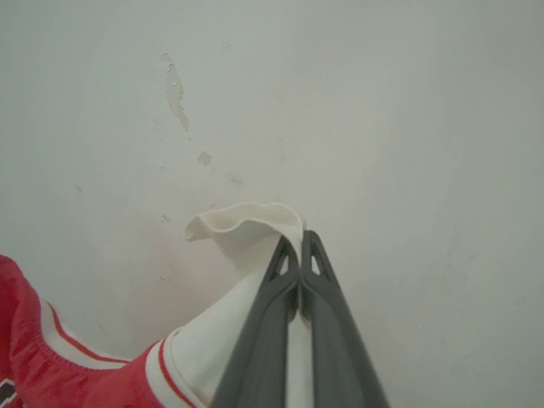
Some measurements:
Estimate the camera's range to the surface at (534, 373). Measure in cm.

About 37.3cm

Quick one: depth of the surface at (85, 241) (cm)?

About 41.1cm

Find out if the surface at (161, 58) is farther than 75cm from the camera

No

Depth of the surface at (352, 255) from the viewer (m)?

About 0.365m

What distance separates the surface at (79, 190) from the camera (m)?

About 0.396m

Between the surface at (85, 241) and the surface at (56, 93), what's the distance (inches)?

About 7.8in

